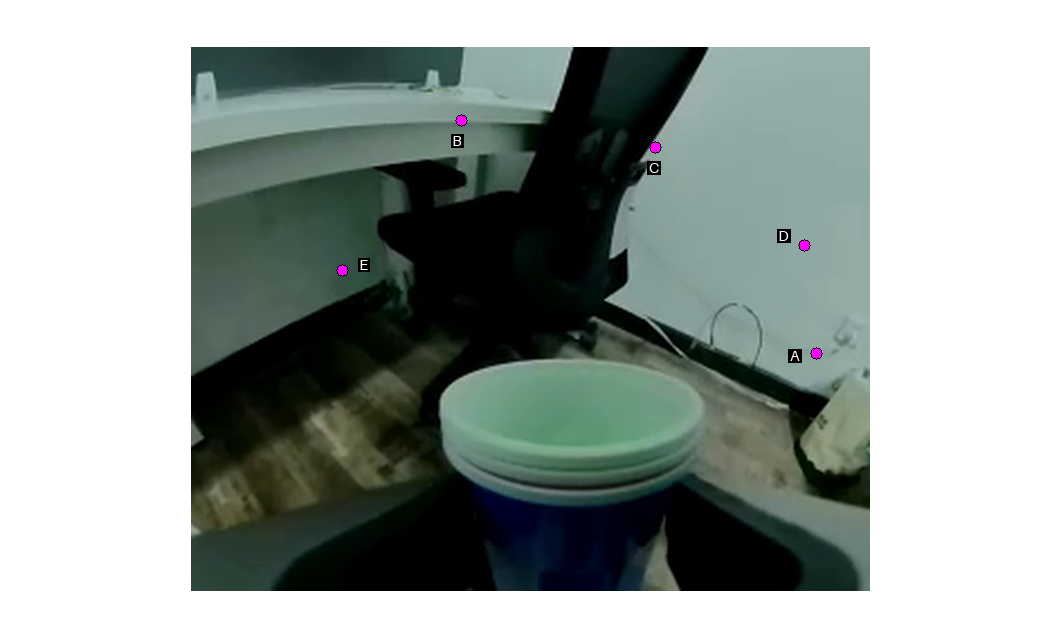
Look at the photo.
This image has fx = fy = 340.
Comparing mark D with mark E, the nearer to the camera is mark D.
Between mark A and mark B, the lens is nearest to mark B.
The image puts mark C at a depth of 964 mm.
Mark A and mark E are 1640 mm apart.
